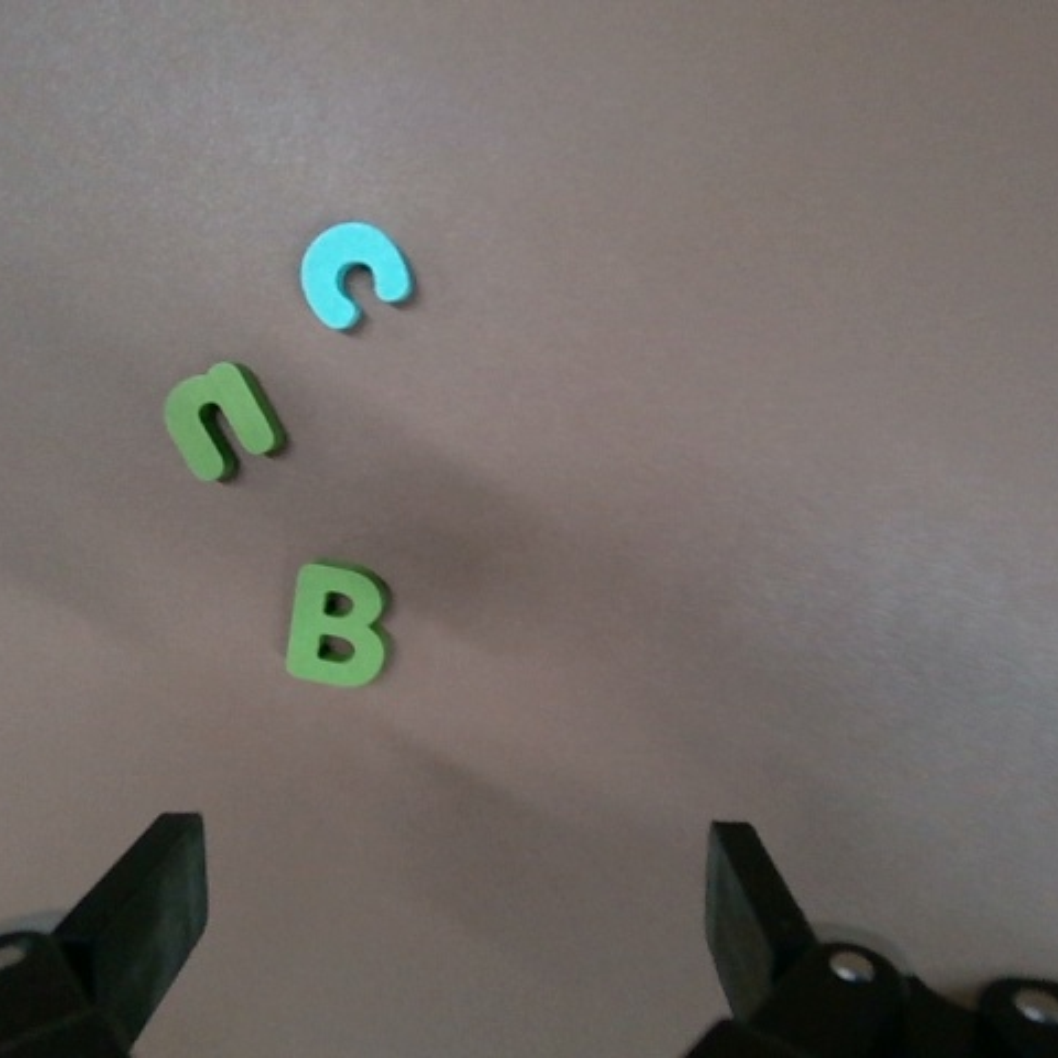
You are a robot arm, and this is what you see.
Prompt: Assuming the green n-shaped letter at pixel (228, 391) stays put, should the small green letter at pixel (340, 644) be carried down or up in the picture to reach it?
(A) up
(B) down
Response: (A)

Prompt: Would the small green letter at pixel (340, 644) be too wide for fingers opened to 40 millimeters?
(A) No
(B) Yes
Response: (A)

